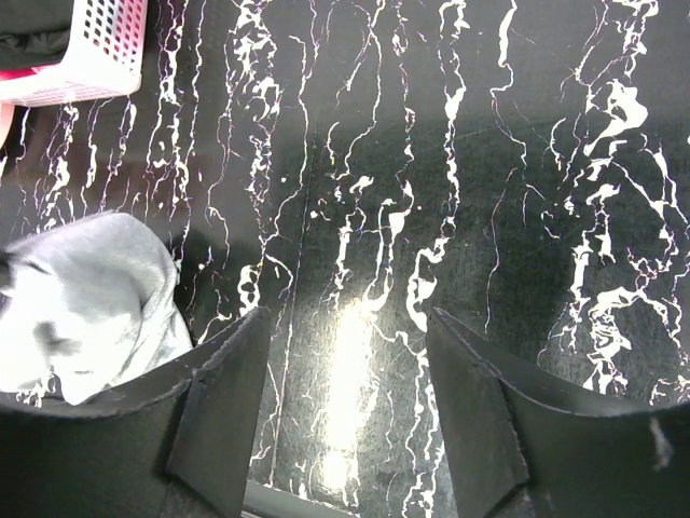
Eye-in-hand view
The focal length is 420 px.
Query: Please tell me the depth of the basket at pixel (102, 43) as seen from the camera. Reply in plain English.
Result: The estimated depth of the basket at pixel (102, 43) from the camera is 413 millimetres.
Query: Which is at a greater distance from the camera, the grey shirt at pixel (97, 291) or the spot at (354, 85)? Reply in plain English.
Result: Of the two, the grey shirt at pixel (97, 291) and the spot at (354, 85), the farther is the spot at (354, 85).
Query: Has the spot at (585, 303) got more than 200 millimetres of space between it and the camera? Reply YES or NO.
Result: YES
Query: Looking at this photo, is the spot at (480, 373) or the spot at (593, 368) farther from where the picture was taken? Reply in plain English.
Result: Between the spot at (480, 373) and the spot at (593, 368), the one lying at greater depth is the spot at (593, 368).
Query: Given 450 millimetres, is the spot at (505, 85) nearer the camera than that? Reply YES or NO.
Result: YES
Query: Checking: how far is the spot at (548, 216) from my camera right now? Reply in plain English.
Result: The camera's distance to the spot at (548, 216) comes out to 320 millimetres.
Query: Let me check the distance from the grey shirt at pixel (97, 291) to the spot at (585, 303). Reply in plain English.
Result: The distance of the grey shirt at pixel (97, 291) from the spot at (585, 303) is about 363 millimetres.
